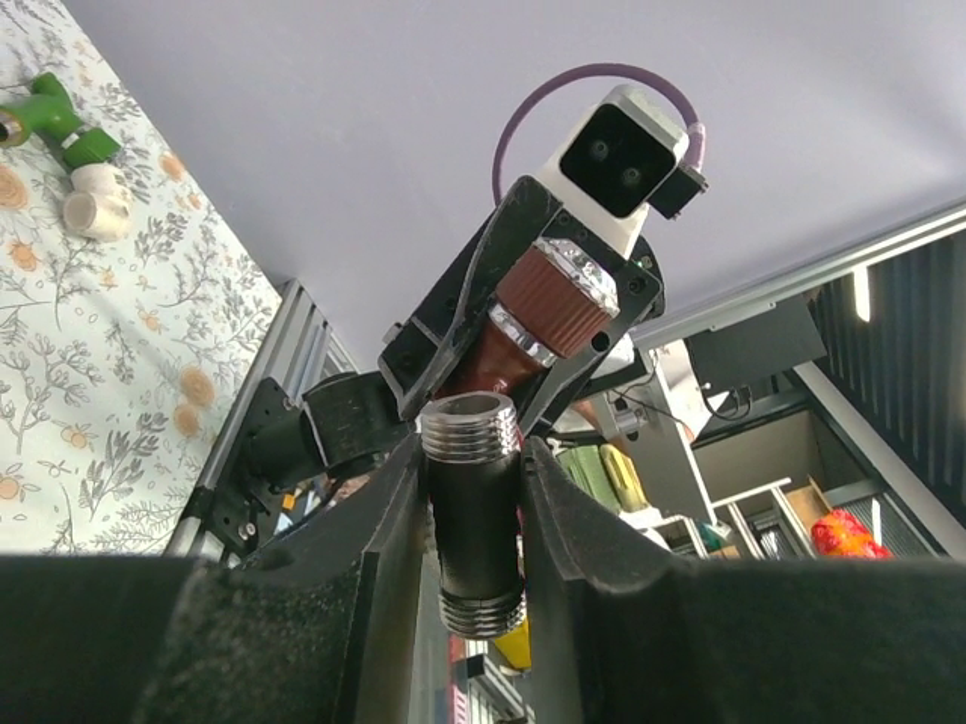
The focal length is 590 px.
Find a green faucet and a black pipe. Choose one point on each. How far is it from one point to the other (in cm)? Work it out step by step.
Green faucet: at (46, 113), depth ≈ 43.8 cm
Black pipe: at (471, 522), depth ≈ 12.0 cm
Gap across the image ≈ 39.9 cm
Depth gap = 43.8 - 12.0 = 31.8 cm
Straight-line distance = sqrt(gap across the image^2 + depth gap^2) = sqrt(39.9^2 + 31.8^2) = 51.0 cm
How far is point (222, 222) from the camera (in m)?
0.668
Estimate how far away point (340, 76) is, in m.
0.650
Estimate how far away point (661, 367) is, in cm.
103.1
